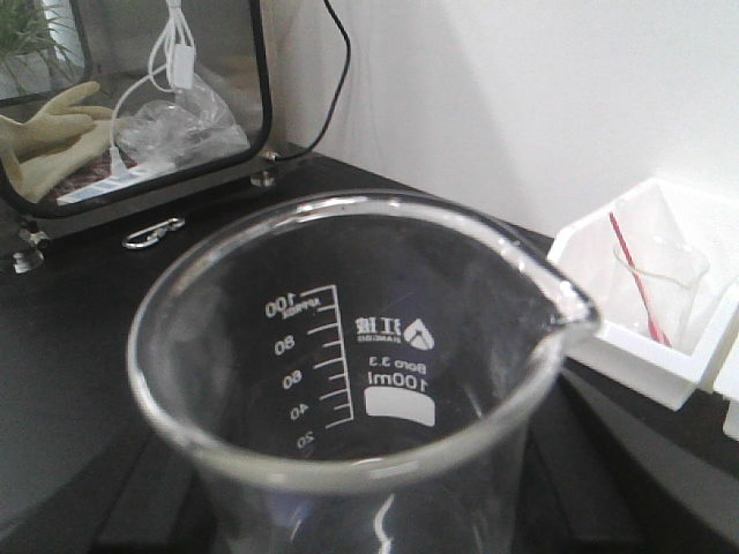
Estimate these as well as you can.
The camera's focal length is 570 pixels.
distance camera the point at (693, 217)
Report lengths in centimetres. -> 64.6
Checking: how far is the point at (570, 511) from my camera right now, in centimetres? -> 7.5
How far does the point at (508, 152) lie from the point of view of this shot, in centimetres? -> 80.9
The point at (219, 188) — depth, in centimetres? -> 91.4
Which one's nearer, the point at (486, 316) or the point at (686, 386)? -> point at (486, 316)
